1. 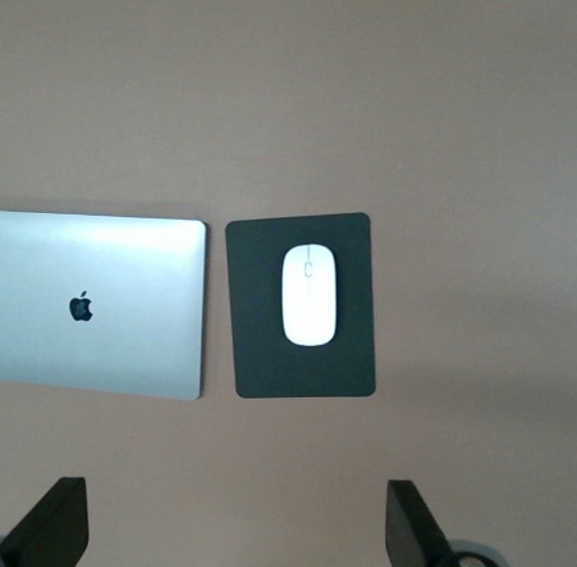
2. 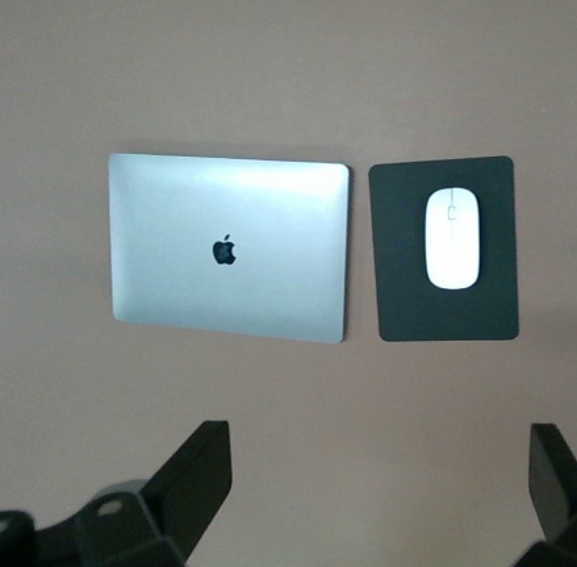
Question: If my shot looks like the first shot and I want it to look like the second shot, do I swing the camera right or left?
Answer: left

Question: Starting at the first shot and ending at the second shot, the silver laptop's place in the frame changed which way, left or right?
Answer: right

